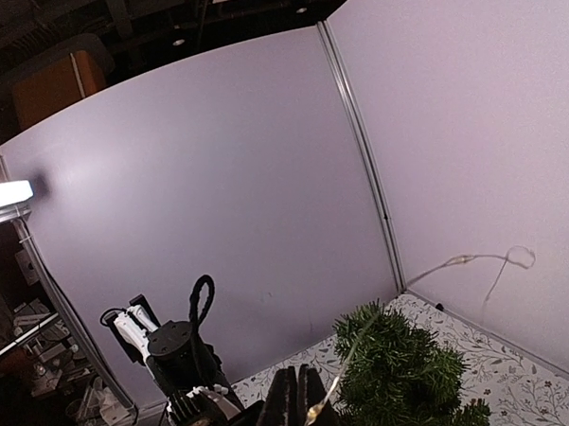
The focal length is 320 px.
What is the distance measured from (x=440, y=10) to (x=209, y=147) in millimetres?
654

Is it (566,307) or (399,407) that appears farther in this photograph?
(566,307)

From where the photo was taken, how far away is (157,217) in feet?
2.71

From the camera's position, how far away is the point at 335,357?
873 mm

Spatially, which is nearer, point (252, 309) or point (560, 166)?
point (560, 166)

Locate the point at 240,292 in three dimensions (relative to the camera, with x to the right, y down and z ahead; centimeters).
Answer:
(-13.0, 23.6, 93.2)

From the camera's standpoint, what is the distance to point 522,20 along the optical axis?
14.20 inches

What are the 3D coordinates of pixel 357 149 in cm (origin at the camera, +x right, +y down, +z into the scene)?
(22.8, -20.1, 98.5)

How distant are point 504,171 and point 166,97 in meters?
0.82

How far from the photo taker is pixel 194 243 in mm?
868

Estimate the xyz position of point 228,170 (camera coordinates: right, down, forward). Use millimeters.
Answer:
(-153, -115, 871)

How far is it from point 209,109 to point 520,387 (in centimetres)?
103.0

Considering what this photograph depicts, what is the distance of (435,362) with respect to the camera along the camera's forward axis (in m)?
0.35

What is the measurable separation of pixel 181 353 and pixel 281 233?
66.9 centimetres

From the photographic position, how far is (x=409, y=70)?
67.2cm

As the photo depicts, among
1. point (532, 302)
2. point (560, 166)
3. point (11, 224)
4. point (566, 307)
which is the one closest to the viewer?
point (560, 166)

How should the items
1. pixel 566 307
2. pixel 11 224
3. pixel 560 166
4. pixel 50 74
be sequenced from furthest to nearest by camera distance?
pixel 50 74, pixel 11 224, pixel 566 307, pixel 560 166

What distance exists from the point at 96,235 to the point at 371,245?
0.85 metres

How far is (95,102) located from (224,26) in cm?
310.9

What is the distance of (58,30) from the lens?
1.96 metres

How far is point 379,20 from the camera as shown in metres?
0.68

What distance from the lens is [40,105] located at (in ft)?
6.83

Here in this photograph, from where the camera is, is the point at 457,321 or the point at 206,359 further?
the point at 457,321
